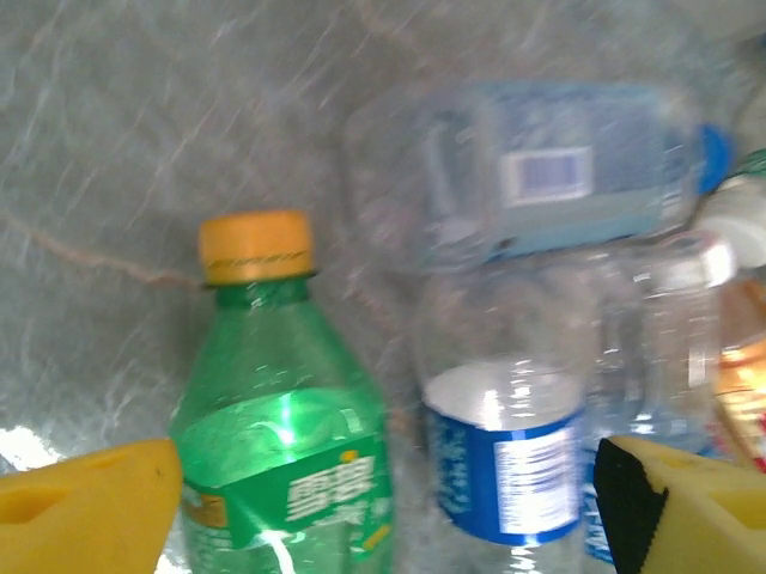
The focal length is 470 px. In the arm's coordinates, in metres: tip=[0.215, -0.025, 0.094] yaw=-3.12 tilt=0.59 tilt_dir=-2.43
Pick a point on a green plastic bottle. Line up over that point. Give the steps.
Green plastic bottle: at (278, 427)
Going straight down, the gripper lands at: (332, 417)
Error right in the picture ≈ -0.014 m
Error up in the picture ≈ 0.000 m
Picture right, in the arm's axes = (cos(yaw), sin(yaw)) = (cos(-3.12), sin(-3.12)) = (-1.000, -0.022)
Picture up, in the arm's axes = (-sin(yaw), cos(yaw)) = (0.022, -1.000)
Move = error right · picture right + error up · picture up = -0.014 · (-1.000, -0.022) + 0.000 · (0.022, -1.000) = (0.014, 0.000) m
Target = tip + move = (0.215, -0.025) + (0.014, 0.000) = (0.229, -0.025) m
Distance to move = √(0.014² + 0.000²) = 0.014 m
Lined up to begin with (within 0.02 m)? 0.014 < 0.02, so yes
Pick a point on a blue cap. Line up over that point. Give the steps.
Blue cap: at (716, 142)
Going straight down, the gripper lands at: (332, 417)
Error right in the picture ≈ 0.177 m
Error up in the picture ≈ 0.083 m
Picture right, in the arm's axes = (cos(yaw), sin(yaw)) = (cos(-3.12), sin(-3.12)) = (-1.000, -0.022)
Picture up, in the arm's axes = (-sin(yaw), cos(yaw)) = (0.022, -1.000)
Move = error right · picture right + error up · picture up = 0.177 · (-1.000, -0.022) + 0.083 · (0.022, -1.000) = (-0.175, -0.087) m
Target = tip + move = (0.215, -0.025) + (-0.175, -0.087) = (0.040, -0.112) m
Distance to move = √((-0.175)² + (-0.087)²) = 0.195 m
Lined up to begin with (within 0.02 m)? 0.195 ≥ 0.02, so no
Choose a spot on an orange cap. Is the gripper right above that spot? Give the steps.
Orange cap: at (251, 245)
Going straight down, the gripper lands at: (332, 417)
Error right in the picture ≈ -0.016 m
Error up in the picture ≈ 0.044 m
Picture right, in the arm's axes = (cos(yaw), sin(yaw)) = (cos(-3.12), sin(-3.12)) = (-1.000, -0.022)
Picture up, in the arm's axes = (-sin(yaw), cos(yaw)) = (0.022, -1.000)
Move = error right · picture right + error up · picture up = -0.016 · (-1.000, -0.022) + 0.044 · (0.022, -1.000) = (0.017, -0.044) m
Target = tip + move = (0.215, -0.025) + (0.017, -0.044) = (0.232, -0.069) m
Distance to move = √(0.017² + (-0.044)²) = 0.047 m
Lined up (within 0.02 m)? 0.047 ≥ 0.02, so no
